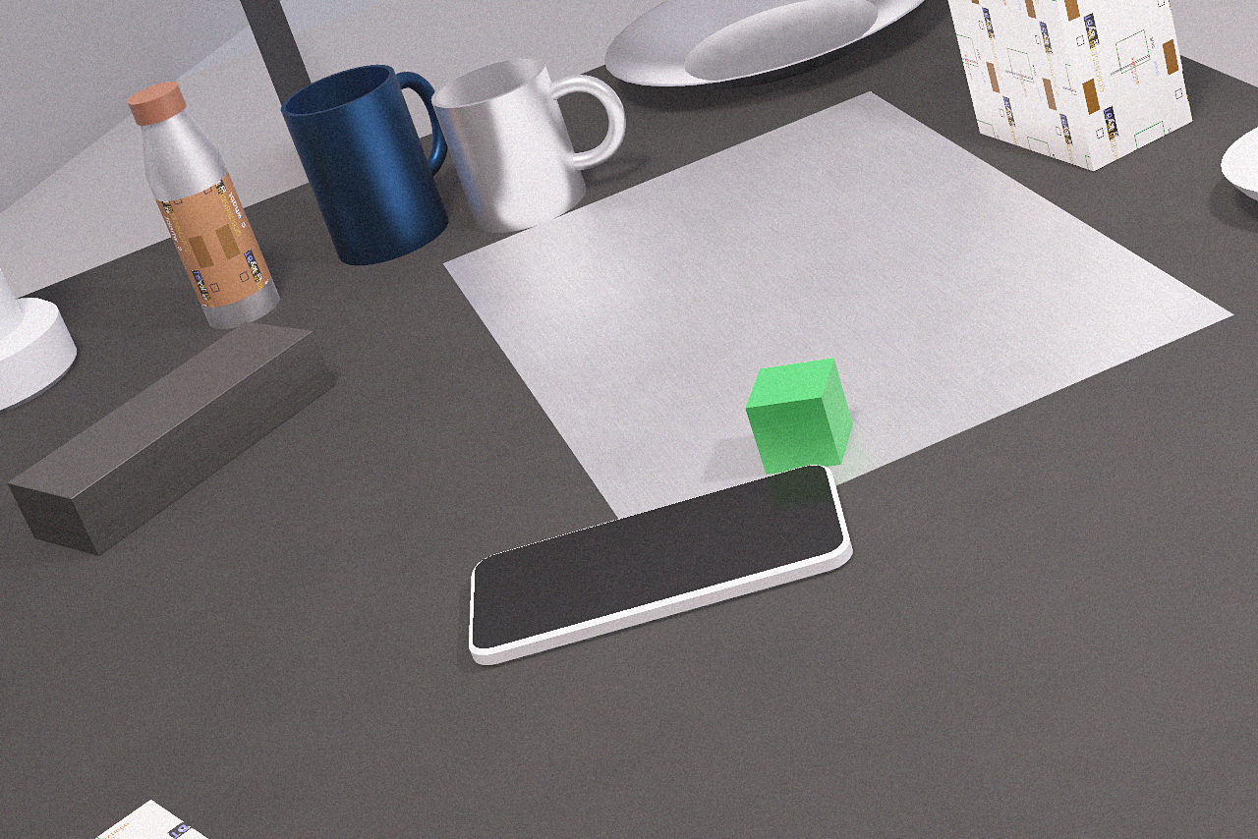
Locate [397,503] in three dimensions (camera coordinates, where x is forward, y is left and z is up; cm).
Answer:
(101.3, 10.7, -3.9)

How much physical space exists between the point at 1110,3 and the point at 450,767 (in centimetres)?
52.1

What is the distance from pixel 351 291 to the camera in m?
1.263

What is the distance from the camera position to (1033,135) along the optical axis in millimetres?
1139

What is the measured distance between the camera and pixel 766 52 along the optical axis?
1399 mm

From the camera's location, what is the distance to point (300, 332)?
1.139 meters

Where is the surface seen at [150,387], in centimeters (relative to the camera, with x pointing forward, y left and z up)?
(113.5, 24.8, 1.7)

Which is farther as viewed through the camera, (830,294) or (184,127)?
(184,127)

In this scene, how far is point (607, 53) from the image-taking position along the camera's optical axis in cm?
143.1

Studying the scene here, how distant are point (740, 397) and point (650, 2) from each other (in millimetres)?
3921

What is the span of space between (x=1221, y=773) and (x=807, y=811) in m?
0.135

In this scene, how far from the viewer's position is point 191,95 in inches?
207.48

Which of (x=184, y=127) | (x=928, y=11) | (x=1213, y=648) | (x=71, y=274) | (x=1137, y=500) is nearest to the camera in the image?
(x=1213, y=648)

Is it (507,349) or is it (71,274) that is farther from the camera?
(71,274)

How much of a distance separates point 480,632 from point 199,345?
0.447 m

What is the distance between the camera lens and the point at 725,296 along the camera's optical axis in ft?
3.622

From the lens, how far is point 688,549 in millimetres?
883
